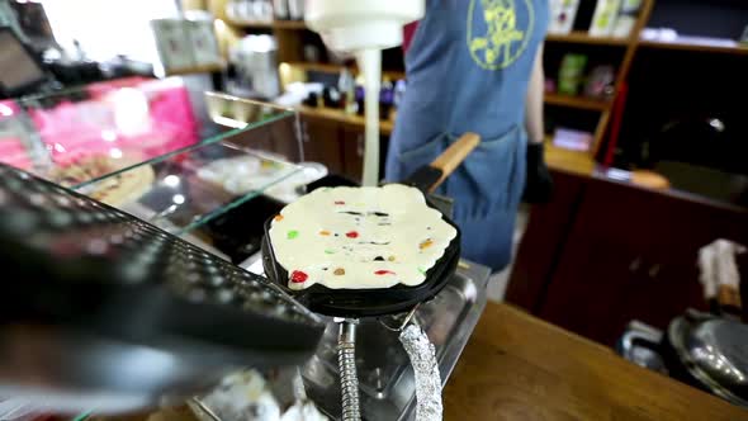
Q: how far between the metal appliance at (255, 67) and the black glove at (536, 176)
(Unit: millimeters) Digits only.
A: 1187
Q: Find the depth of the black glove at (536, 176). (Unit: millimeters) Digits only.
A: 920
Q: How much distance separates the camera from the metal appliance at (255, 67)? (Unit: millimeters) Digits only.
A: 1612
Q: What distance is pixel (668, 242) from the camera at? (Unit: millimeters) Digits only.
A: 976
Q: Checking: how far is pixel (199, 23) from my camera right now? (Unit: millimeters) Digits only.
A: 1532
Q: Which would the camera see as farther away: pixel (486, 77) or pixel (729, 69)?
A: pixel (729, 69)
